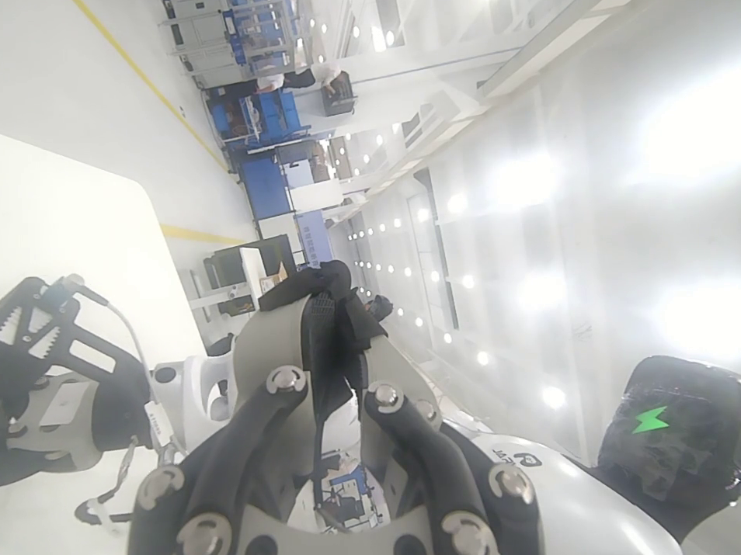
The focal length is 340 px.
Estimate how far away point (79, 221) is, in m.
0.550
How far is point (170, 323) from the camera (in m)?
0.772
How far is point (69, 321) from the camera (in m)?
0.225
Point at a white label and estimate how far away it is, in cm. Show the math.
Location: (161, 428)
Endpoints: (151, 401), (167, 443)
Size in pixels = √((167 − 151)² + (443 − 401)²) = 45 px
Real size ≈ 3.4 cm
Distance = focal length × real size ÷ size in pixels = 340 × 3.4 ÷ 45 = 25.7 cm
